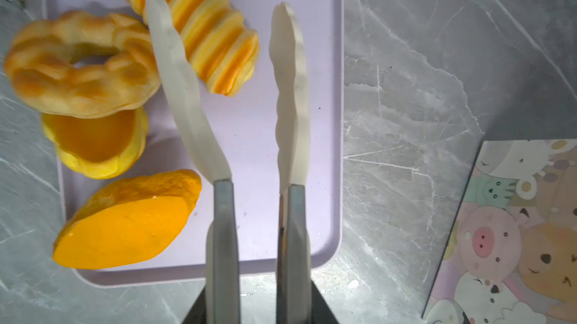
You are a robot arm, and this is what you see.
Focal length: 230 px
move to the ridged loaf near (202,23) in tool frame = left 2 inches, up 4 inches, forward 6 inches
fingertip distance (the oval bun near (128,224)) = 5 inches
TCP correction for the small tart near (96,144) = left 5 inches, up 1 inch
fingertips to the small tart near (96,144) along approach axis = 4 inches
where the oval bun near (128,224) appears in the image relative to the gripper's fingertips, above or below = above
